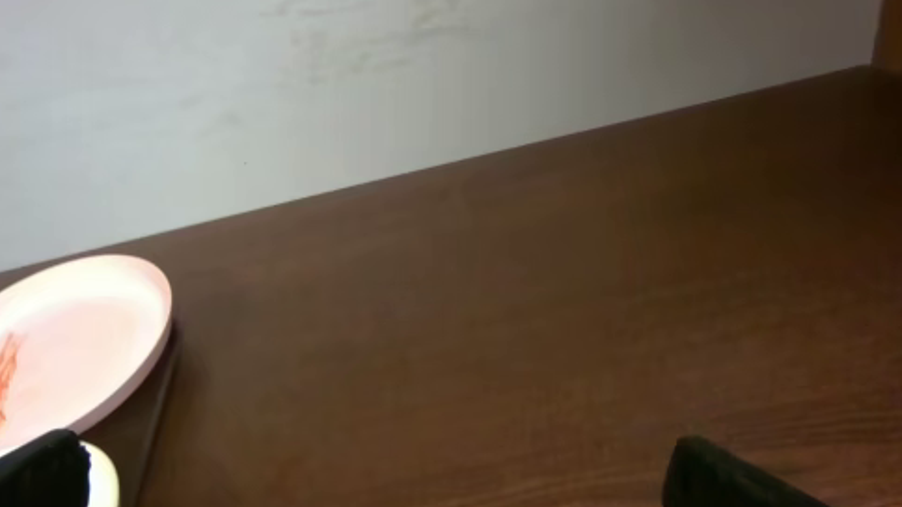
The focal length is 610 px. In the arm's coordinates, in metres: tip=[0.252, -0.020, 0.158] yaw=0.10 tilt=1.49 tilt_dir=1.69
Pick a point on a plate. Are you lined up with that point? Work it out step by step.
Plate: pixel (45, 358)
Spot straight below the gripper: below the picture
Error right in the picture ≈ -0.281 m
Error up in the picture ≈ 0.274 m
Picture right, in the arm's axes = (cos(yaw), sin(yaw)) = (cos(0.10), sin(0.10)) = (0.995, 0.100)
Picture up, in the arm's axes = (-sin(yaw), cos(yaw)) = (-0.100, 0.995)
Move = error right * picture right + error up * picture up = -0.281 * (0.995, 0.100) + 0.274 * (-0.100, 0.995) = (-0.307, 0.245) m
Goal = tip + move = (0.252, -0.020) + (-0.307, 0.245) = (-0.055, 0.225) m
Length of the move = sqrt((-0.307)^2 + 0.245^2) = 0.393 m
Lined up (within 0.02 m)? 0.393 >= 0.02, so no
